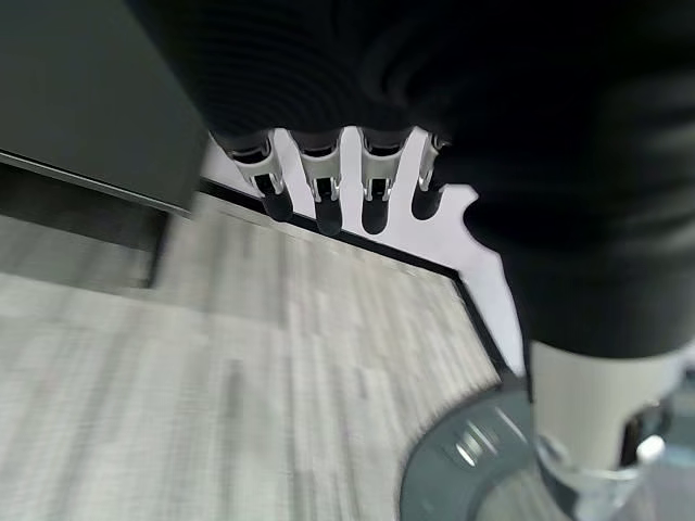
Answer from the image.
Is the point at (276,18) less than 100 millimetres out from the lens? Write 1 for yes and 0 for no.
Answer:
1
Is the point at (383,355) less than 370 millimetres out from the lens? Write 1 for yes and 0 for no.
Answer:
0
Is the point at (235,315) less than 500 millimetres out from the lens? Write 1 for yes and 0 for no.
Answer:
0
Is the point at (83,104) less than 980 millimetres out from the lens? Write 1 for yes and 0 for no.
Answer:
1
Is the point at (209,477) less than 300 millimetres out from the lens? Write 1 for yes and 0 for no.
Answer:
0
